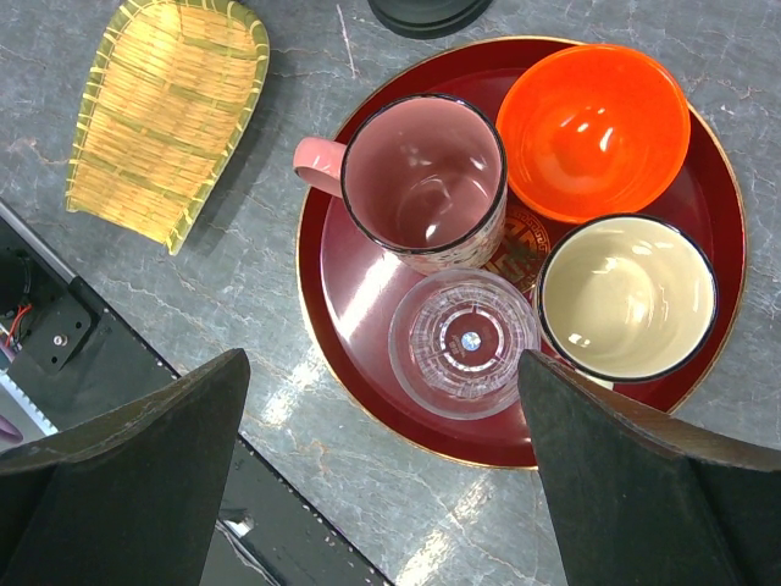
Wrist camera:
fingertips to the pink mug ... 21.7 centimetres.
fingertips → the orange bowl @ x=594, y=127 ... 24.6 centimetres.
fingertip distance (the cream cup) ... 23.3 centimetres.
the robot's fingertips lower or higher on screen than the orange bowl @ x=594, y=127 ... Lower.
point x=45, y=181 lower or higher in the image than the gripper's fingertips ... Higher.
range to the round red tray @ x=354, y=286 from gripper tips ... 22.6 centimetres.
